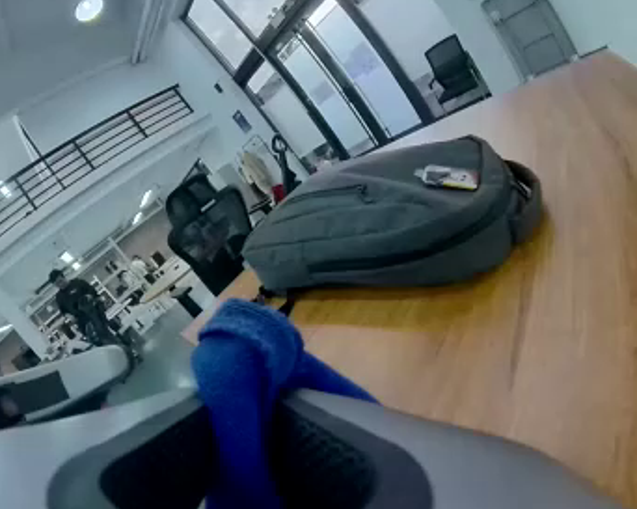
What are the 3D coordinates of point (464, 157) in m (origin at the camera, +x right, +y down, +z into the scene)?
(0.218, -0.137, 0.403)

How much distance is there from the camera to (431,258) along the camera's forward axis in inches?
12.63

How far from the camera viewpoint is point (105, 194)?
13.369 ft

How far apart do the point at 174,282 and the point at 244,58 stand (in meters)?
4.765

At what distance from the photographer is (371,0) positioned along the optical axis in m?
3.143

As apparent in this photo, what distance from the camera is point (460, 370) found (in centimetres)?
24.7

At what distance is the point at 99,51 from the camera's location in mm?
3980

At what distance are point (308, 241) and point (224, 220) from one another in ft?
3.652

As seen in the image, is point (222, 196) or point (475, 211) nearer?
point (475, 211)

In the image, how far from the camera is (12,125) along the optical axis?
3.094 metres

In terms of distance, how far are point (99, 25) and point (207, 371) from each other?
7.305 m

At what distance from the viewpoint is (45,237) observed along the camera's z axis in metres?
3.330

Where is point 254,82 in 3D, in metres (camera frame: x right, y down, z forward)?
(-1.107, -3.398, 4.956)

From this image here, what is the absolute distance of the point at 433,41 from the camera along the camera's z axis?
317.9 cm

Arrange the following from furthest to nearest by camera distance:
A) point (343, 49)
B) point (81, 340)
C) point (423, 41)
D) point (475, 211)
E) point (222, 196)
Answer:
point (343, 49) > point (423, 41) > point (81, 340) > point (222, 196) > point (475, 211)

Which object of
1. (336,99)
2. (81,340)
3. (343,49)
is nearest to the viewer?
(81,340)

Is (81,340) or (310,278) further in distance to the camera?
(81,340)

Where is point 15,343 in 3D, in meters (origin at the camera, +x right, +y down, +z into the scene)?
(-6.830, 2.253, 3.974)

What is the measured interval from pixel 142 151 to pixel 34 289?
3690 millimetres

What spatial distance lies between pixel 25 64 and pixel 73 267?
4346 mm

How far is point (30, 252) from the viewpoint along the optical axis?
330.9cm

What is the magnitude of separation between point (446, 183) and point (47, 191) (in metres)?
5.912

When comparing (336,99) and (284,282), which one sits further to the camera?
(336,99)
